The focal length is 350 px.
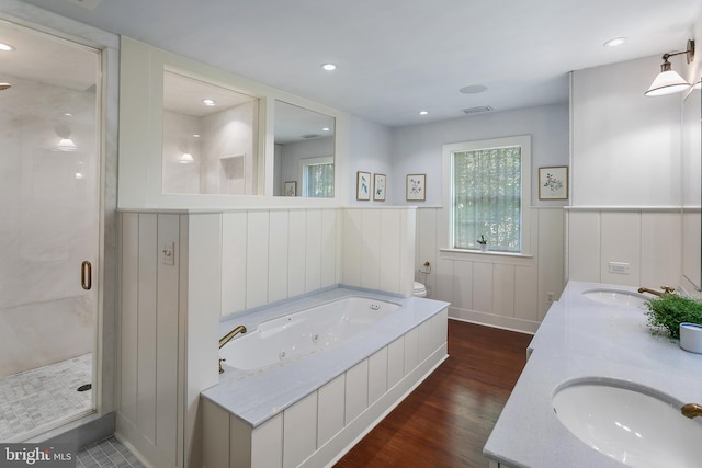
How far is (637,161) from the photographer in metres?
2.62

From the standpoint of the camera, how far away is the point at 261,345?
2.70 m

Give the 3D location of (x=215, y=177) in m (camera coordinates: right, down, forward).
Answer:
(-1.16, -0.49, 2.96)

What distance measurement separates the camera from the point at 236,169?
3104mm

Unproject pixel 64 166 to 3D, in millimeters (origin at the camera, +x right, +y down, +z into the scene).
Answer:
(-2595, -615, 3139)

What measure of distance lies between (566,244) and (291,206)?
250cm

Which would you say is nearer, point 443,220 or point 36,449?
point 36,449

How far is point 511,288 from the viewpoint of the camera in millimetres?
4043

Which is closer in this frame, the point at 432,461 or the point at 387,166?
the point at 432,461

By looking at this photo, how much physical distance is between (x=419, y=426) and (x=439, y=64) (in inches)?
105

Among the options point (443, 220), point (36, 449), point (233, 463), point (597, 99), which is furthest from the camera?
point (443, 220)

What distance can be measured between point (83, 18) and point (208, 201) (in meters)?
1.33

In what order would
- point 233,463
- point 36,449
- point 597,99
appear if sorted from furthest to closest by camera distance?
point 597,99, point 36,449, point 233,463

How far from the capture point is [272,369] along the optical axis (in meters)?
1.99

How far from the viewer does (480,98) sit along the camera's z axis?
3576mm

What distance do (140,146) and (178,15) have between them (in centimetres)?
85

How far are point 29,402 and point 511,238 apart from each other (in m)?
4.66

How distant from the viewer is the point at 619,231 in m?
2.71

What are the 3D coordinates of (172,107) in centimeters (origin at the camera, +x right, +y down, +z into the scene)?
(-139, -98, 270)

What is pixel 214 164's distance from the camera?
3.00 m

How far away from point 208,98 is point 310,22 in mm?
1281

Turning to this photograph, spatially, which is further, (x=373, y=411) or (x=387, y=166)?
(x=387, y=166)

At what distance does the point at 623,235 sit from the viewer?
106 inches
